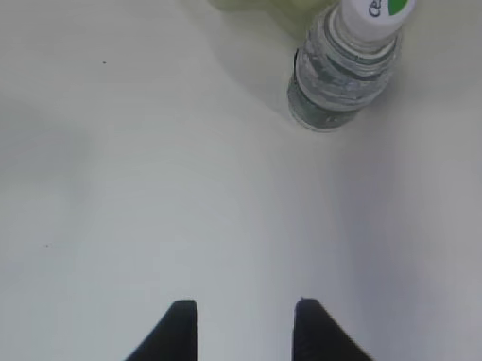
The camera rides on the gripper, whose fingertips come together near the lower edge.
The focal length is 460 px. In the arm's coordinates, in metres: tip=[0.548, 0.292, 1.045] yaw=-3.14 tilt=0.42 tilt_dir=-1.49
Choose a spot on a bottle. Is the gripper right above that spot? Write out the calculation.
Bottle: pixel (345, 61)
Where the gripper would land: (251, 268)
Error right in the picture ≈ 0.051 m
Error up in the picture ≈ 0.124 m
Picture right, in the arm's axes = (cos(yaw), sin(yaw)) = (cos(-3.14), sin(-3.14)) = (-1.000, -0.002)
Picture up, in the arm's axes = (-sin(yaw), cos(yaw)) = (0.002, -1.000)
Move = error right × picture right + error up × picture up = 0.051 × (-1.000, -0.002) + 0.124 × (0.002, -1.000) = (-0.051, -0.124) m
Goal = tip + move = (0.548, 0.292) + (-0.051, -0.124) = (0.497, 0.168) m
Distance to move = √((-0.051)² + (-0.124)²) = 0.134 m
Lined up (within 0.02 m)? 0.134 ≥ 0.02, so no
